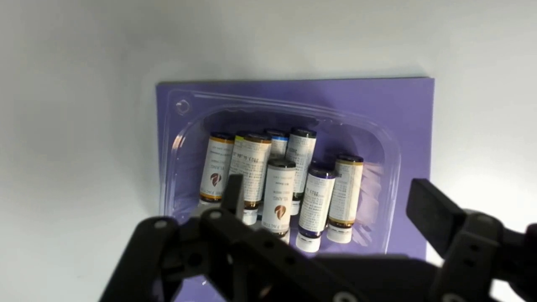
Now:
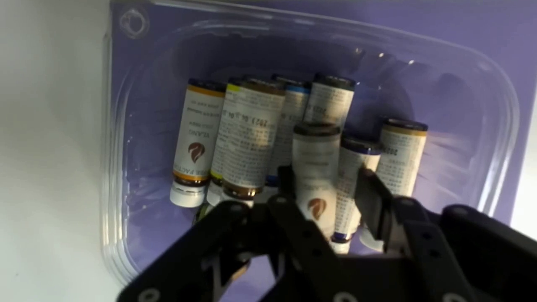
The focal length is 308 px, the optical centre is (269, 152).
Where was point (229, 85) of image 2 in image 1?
[236, 136]
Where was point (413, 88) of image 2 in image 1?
[353, 135]
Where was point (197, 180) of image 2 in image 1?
[216, 198]
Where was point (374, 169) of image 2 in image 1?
[332, 187]
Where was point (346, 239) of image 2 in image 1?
[317, 235]
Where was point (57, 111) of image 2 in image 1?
[123, 155]
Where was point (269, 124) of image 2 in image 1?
[259, 161]
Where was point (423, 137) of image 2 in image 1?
[360, 166]
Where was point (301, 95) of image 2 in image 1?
[283, 141]
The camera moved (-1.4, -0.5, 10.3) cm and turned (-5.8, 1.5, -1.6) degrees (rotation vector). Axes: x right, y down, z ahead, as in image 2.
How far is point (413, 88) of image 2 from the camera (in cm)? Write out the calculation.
Same point in image 1: (353, 135)
Lens distortion: small
Corrected for the turn = (353, 135) rotated by (5.8, -1.5, 1.6) degrees = (346, 106)
Parallax in x = 346 - 413 = -67 px
Pixels from centre = 346 - 269 = 77 px
Depth = (focal length * move right - pixels from centre * move ahead) / parallax = (308 * (-1.4) - 77 * 10.3) / (-67) = (-431.2 - 793.1) / (-67) = -1224.3 / (-67) = 18.3 cm
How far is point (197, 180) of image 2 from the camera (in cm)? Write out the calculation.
Same point in image 1: (216, 198)
Lens distortion: small
Corrected for the turn = (216, 198) rotated by (5.8, -1.5, 1.6) degrees = (207, 165)
Parallax in y = 165 - 180 = -15 px
Pixels from centre = 165 - 152 = 13 px
Depth = (focal length * move down - pixels from centre * move ahead) / parallax = (308 * (-0.5) - 13 * 10.3) / (-15) = (-154 - 133.9) / (-15) = -287.9 / (-15) = 19.2 cm
